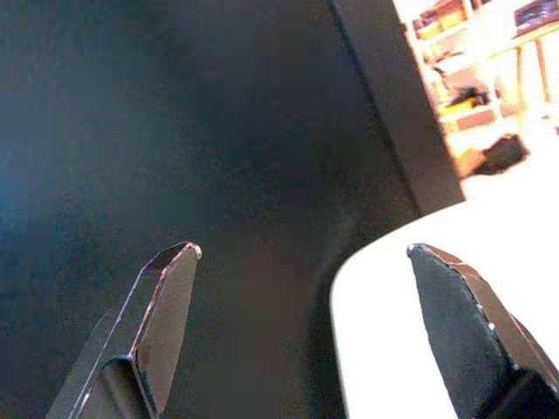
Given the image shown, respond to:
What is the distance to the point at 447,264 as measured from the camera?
88 mm

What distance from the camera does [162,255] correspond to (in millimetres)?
97

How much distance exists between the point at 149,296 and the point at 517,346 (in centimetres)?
7.4

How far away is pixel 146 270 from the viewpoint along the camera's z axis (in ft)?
0.29

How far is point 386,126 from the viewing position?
51.5 cm

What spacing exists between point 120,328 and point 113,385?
1.0 centimetres

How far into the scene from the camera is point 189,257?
0.10 metres

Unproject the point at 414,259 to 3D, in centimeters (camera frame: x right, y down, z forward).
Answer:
(4.0, 1.6, 11.0)

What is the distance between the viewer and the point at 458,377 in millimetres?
81

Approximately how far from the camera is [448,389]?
0.08 m

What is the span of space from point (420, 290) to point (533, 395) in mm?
44

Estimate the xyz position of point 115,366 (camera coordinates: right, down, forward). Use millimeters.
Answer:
(-31, 29, 65)

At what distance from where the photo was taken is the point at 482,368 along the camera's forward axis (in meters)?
0.07

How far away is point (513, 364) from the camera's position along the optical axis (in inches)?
2.61

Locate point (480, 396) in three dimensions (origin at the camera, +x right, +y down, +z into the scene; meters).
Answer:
(0.039, 0.038, 0.071)

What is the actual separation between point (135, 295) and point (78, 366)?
1.7cm
